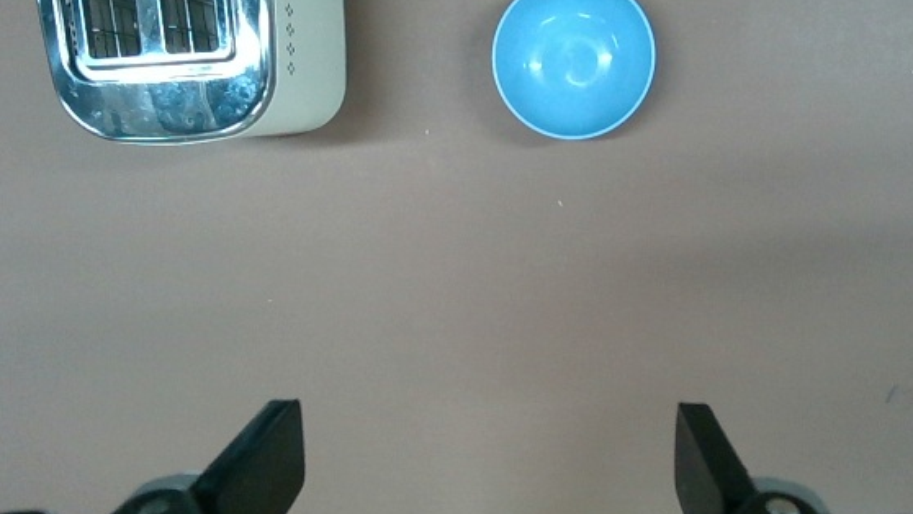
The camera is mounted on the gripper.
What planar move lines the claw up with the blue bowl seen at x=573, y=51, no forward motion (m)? 0.049 m to the right / 0.159 m up
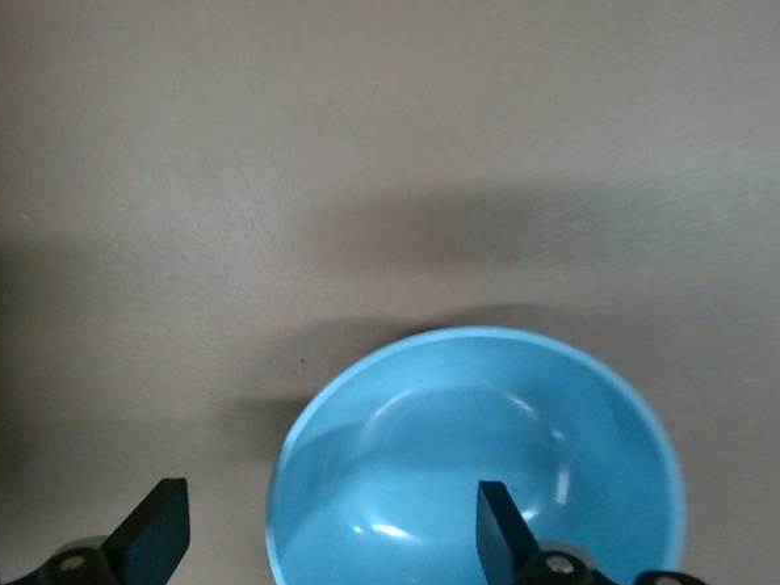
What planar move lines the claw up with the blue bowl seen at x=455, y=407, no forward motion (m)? 0.046 m to the right / 0.025 m up
